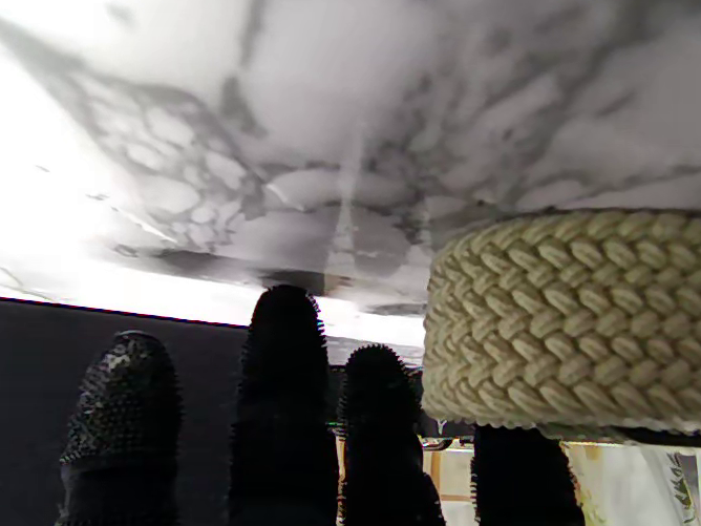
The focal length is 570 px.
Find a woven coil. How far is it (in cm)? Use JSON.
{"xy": [662, 320], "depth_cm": 7.5}
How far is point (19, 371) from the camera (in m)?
0.163
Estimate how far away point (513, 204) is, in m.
0.080
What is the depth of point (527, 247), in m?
0.081
